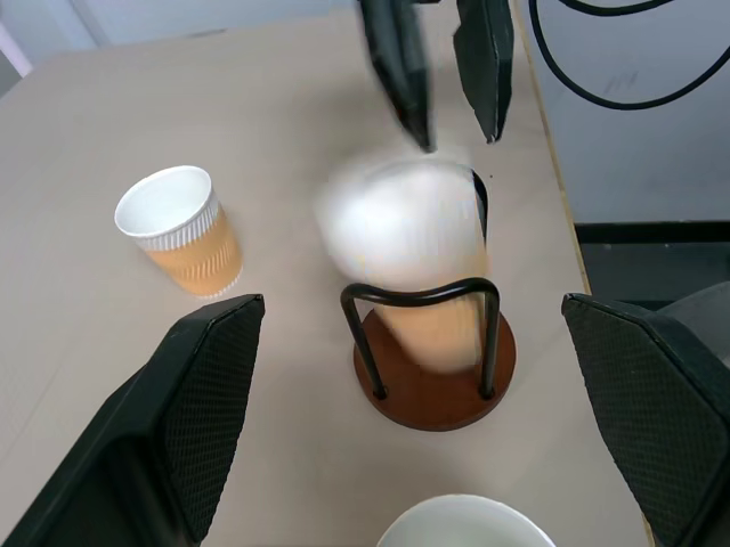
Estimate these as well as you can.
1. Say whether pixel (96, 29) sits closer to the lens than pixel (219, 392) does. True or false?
False.
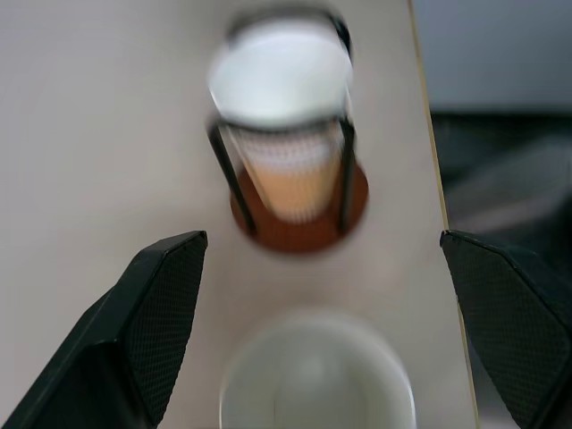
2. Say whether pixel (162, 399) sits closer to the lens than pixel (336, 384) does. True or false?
True.
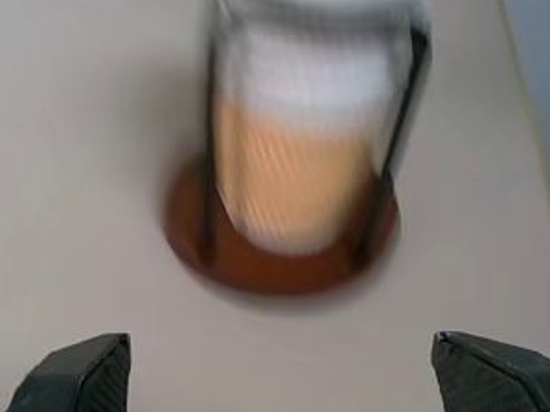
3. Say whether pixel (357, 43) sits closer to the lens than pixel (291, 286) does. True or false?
True.
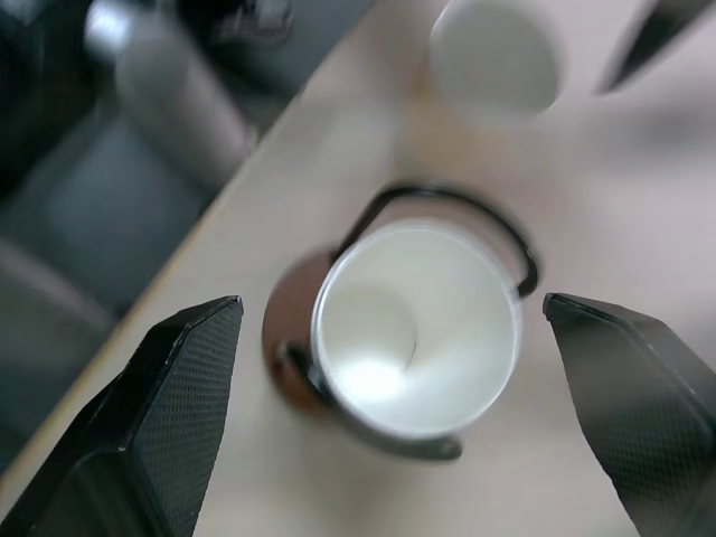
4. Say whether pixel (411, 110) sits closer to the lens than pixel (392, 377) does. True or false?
False.
